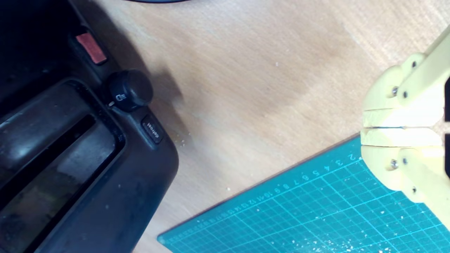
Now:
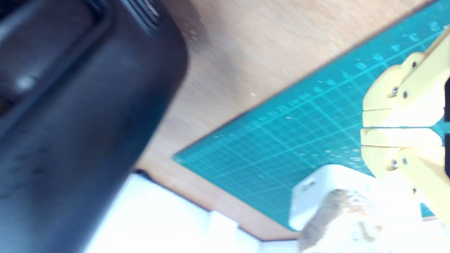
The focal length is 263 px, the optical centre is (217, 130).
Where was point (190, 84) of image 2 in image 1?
[178, 176]
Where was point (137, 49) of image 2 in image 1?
[142, 163]
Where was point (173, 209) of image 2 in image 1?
out of view
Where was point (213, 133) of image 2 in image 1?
[196, 217]
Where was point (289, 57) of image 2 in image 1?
[254, 165]
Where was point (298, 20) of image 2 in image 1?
[258, 142]
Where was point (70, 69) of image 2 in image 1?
[97, 183]
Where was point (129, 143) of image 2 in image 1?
[127, 234]
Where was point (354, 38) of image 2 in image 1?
[298, 158]
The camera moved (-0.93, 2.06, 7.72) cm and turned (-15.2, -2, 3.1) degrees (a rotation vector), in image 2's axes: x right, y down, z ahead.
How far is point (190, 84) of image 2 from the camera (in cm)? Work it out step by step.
Same point in image 1: (178, 176)
Lens distortion: small
With the camera's turn undone = (178, 176) rotated by (15.2, 2, -3.1) degrees = (188, 107)
Disparity in y = 107 - 84 = 23 px
Pixels from centre = 107 - 130 = -23 px
Depth = (focal length * move down - pixels from centre * move ahead) / disparity = (263 * 2.06 - (-23) * 7.72) / 23 = (541.78 - (-177.56)) / 23 = 719.34 / 23 = 31.3 cm
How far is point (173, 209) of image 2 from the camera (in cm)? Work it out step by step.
Same point in image 1: out of view, so can't triangulate
Estimated depth ~ 56.5 cm
